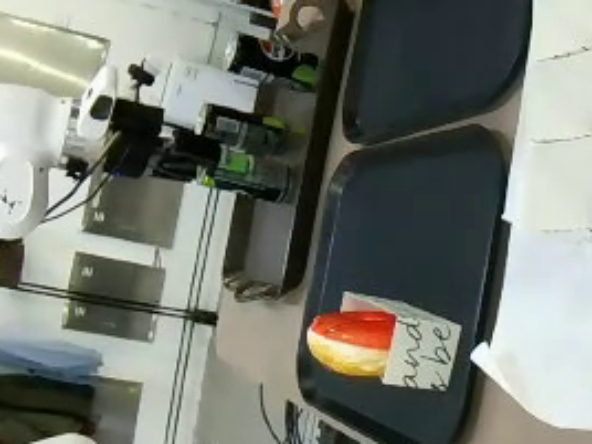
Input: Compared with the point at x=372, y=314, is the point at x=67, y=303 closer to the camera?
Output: no
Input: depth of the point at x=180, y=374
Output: ~14.6 feet
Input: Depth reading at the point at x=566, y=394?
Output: ~1.4 feet
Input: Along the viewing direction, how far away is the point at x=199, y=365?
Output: ~14.7 feet
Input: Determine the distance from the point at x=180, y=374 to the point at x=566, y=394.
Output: ~13.7 feet
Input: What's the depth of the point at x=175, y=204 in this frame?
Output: ~14.3 feet
